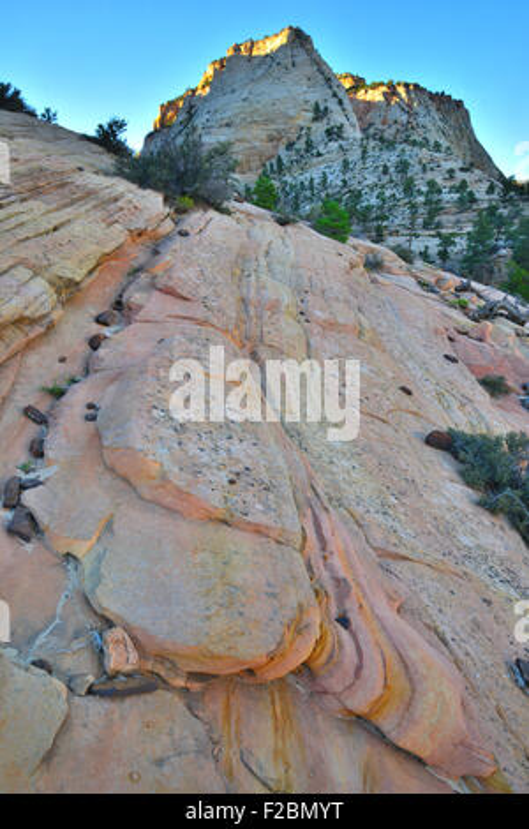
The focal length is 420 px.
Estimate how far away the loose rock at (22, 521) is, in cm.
370.1
